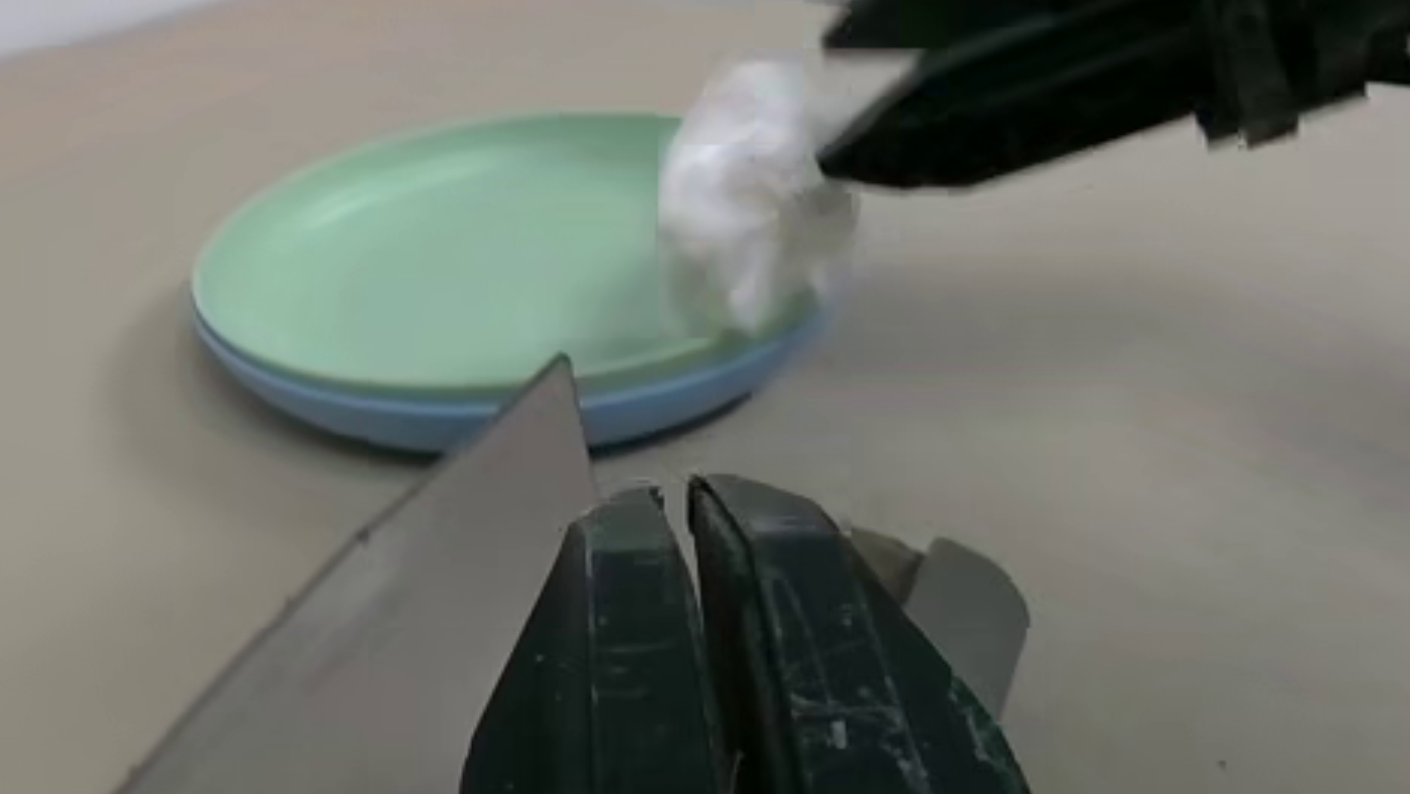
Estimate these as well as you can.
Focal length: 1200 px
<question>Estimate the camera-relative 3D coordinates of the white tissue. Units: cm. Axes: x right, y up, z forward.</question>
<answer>(4.0, 3.6, 25.9)</answer>
